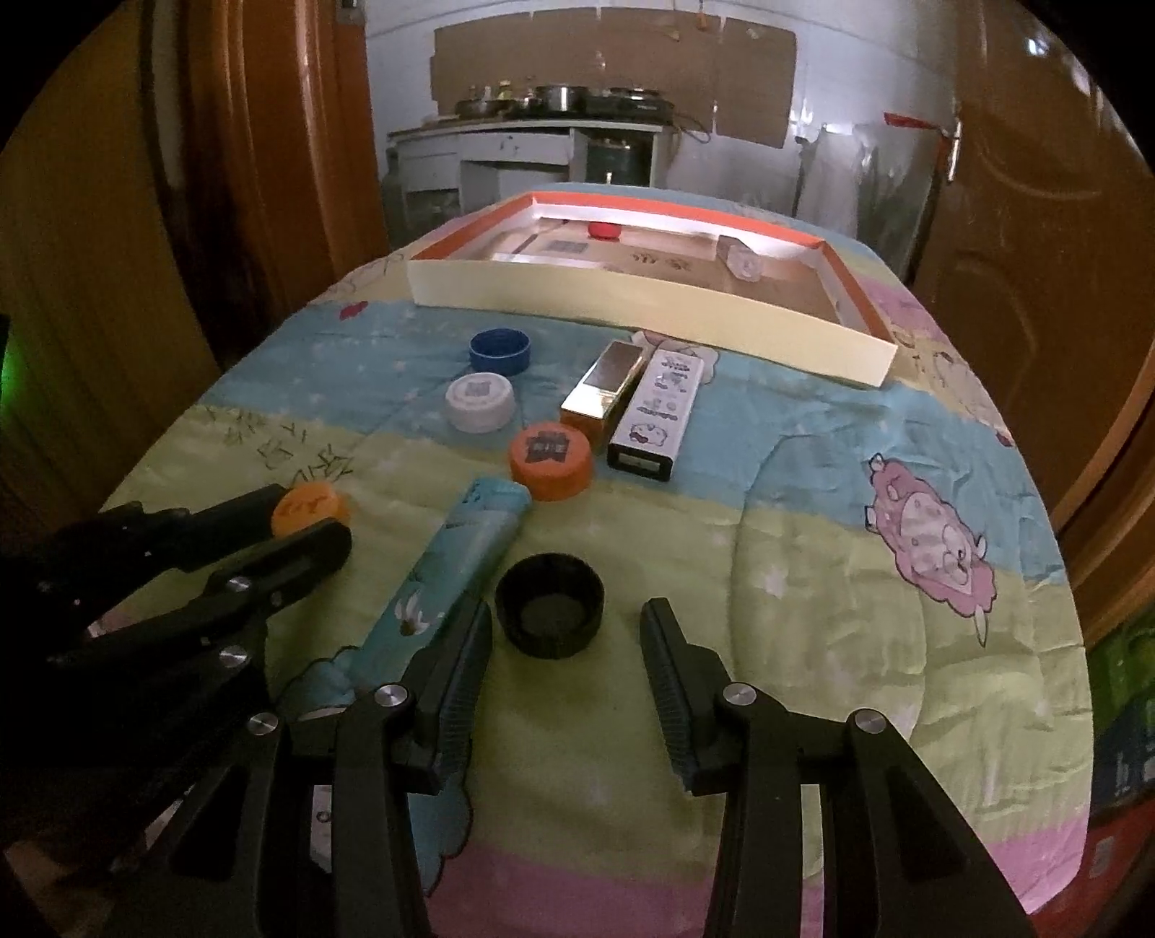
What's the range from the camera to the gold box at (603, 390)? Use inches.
6.9 in
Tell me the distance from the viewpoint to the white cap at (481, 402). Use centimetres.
17.6 cm
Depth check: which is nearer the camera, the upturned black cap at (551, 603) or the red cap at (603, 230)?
The upturned black cap
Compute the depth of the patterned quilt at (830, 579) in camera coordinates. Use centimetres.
13.2 cm
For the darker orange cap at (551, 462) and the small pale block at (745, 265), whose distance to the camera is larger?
The small pale block
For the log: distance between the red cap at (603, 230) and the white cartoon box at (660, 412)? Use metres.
0.256 m
